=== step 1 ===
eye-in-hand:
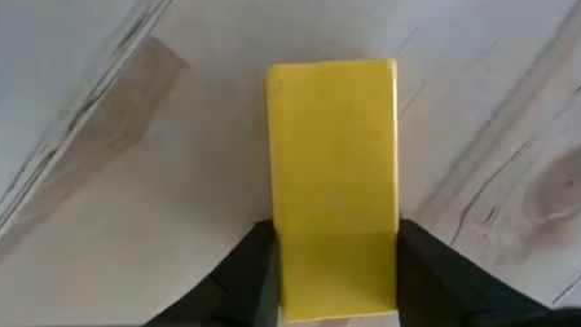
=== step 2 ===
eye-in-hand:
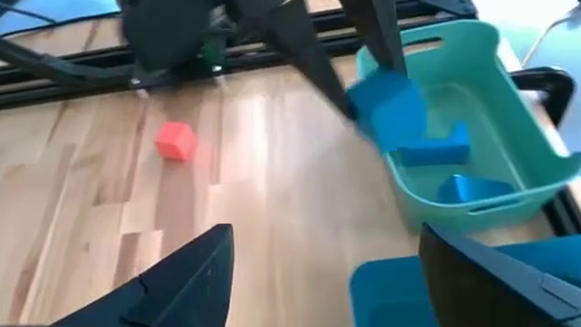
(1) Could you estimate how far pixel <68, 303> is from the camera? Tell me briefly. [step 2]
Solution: Pixel <68, 303> sits 394 mm from the camera.
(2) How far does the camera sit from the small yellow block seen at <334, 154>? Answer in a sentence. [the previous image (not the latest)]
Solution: Seen from the camera, the small yellow block seen at <334, 154> lies at a depth of 93 mm.
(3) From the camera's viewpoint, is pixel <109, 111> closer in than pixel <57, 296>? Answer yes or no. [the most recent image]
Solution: no
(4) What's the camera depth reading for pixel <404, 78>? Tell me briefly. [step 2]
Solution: From the lens, pixel <404, 78> is about 236 mm away.
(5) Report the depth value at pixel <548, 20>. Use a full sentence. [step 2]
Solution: The distance between the camera and pixel <548, 20> comes out to 1750 mm.
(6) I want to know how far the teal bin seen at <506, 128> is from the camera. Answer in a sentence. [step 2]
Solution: The z-distance from the camera to the teal bin seen at <506, 128> is 412 mm.
